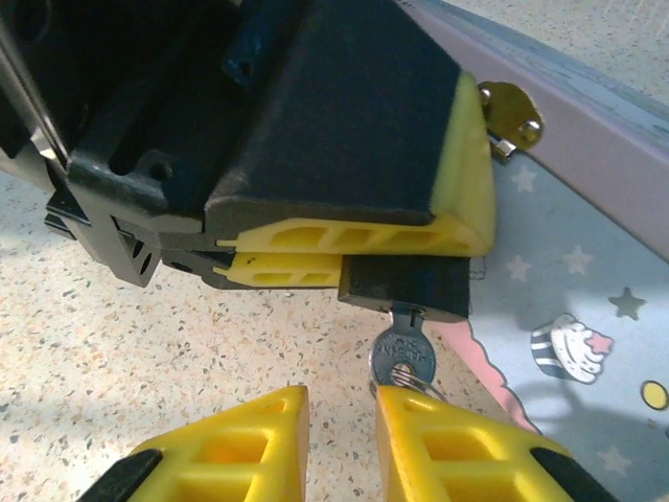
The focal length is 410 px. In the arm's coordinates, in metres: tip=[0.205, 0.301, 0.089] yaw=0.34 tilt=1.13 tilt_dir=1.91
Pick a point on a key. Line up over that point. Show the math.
Key: pixel (402, 344)
Going straight down, the gripper lands at: (345, 476)
Offset right in the picture ≈ 0.015 m
Offset up in the picture ≈ 0.012 m
Picture right, in the arm's axes = (cos(yaw), sin(yaw)) = (cos(0.34), sin(0.34)) = (0.943, 0.333)
Picture up, in the arm's axes = (-sin(yaw), cos(yaw)) = (-0.333, 0.943)
Move = offset right · picture right + offset up · picture up = 0.015 · (0.943, 0.333) + 0.012 · (-0.333, 0.943) = (0.010, 0.016) m
Goal = tip + move = (0.205, 0.301) + (0.010, 0.016) = (0.215, 0.317) m
Distance to move = √(0.010² + 0.016²) = 0.019 m
Already lined up (within 0.02 m)? 0.019 < 0.02, so yes
